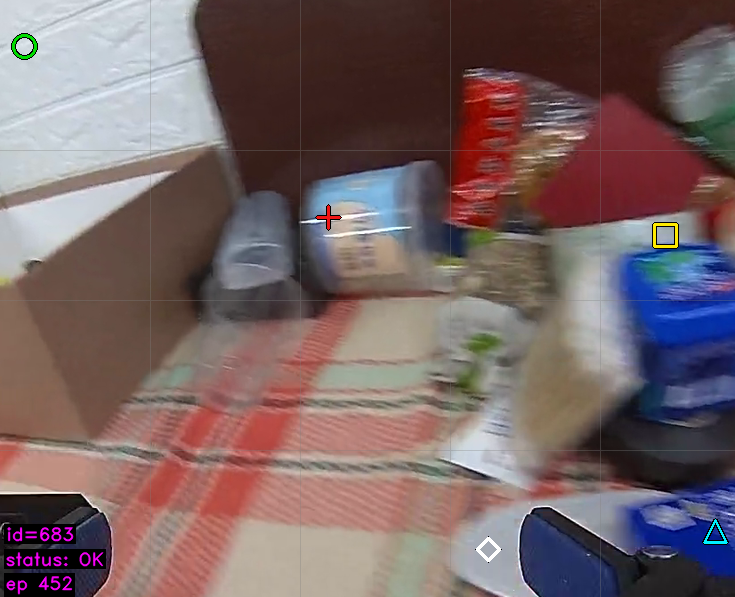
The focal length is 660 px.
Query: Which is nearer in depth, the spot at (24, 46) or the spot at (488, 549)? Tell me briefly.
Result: The spot at (488, 549).
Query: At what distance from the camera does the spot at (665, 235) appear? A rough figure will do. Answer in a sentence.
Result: I'd say 317 millimeters.
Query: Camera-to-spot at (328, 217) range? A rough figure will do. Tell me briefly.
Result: 454 millimeters from the camera.
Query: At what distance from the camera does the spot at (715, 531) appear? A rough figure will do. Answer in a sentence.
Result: I'd say 199 millimeters.
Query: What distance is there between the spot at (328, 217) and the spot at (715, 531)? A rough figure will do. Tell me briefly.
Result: Straight line: 324 millimeters.
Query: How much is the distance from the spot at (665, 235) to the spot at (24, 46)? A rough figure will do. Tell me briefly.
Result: Approximately 586 millimeters.
